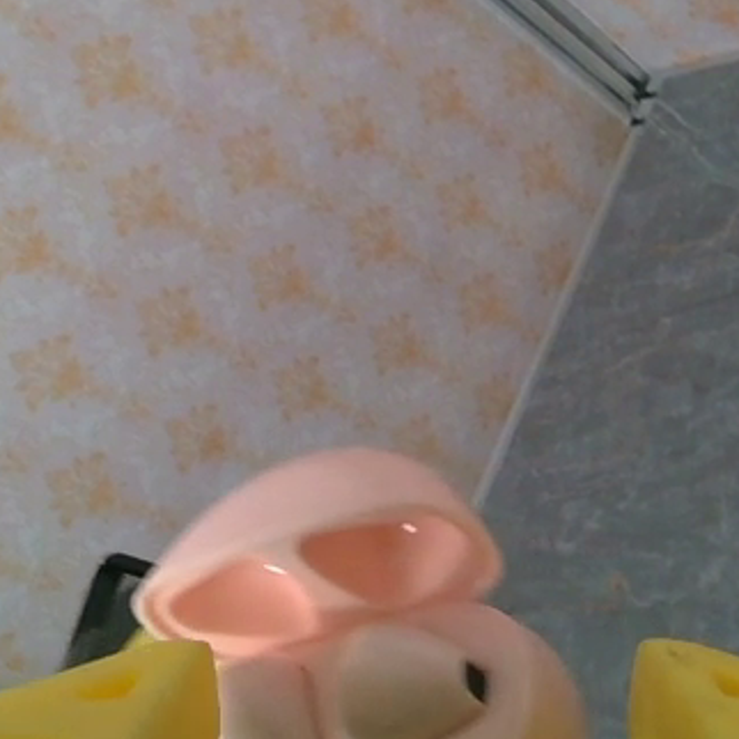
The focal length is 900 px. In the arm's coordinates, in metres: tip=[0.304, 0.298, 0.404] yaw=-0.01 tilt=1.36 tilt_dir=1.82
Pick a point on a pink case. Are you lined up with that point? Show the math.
Pink case: pixel (398, 717)
Spot straight below the gripper: (450, 688)
Gap right in the image: about -0.006 m
Gap up in the image: about -0.002 m
Image right, in the arm's axes = (cos(yaw), sin(yaw)) = (cos(-0.01), sin(-0.01)) = (1.000, -0.010)
Image up, in the arm's axes = (-sin(yaw), cos(yaw)) = (0.010, 1.000)
Move = gap right * image right + gap up * image up = -0.006 * (1.000, -0.010) + (-0.002) * (0.010, 1.000) = (-0.006, -0.002) m
Target = tip + move = (0.304, 0.298) + (-0.006, -0.002) = (0.298, 0.296) m
Length of the move = sqrt((-0.006)^2 + (-0.002)^2) = 0.006 m
Lined up (within 0.02 m)? 0.006 < 0.02, so yes
